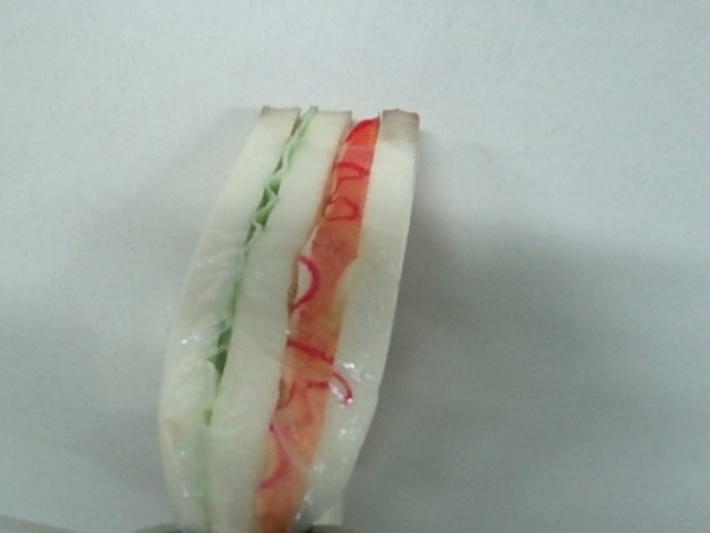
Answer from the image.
Tell me the distance from the viewpoint to the sandwich at [295, 340]. (in millimetres) Just the number.
Answer: 139
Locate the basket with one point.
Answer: not in the image
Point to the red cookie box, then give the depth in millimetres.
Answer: not in view
How far does point [645, 8] lie from the point of view of this shot (millimetres)? Just the number.
Answer: 192
